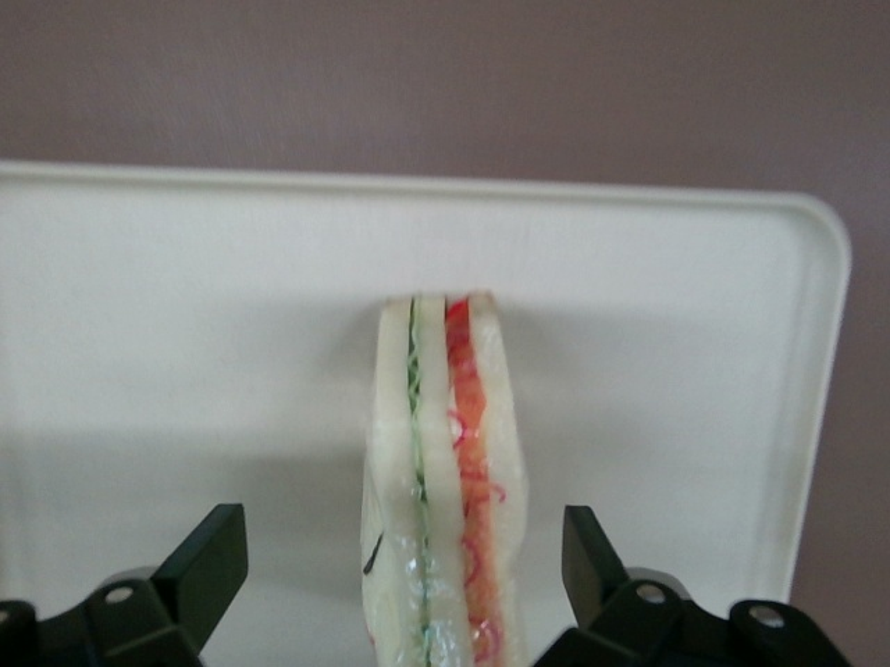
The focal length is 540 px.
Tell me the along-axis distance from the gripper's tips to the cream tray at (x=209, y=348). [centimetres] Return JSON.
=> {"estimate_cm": 6.9}
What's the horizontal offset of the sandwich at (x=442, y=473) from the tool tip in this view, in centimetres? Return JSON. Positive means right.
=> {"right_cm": 1.0}
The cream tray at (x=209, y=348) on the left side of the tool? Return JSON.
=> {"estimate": true}
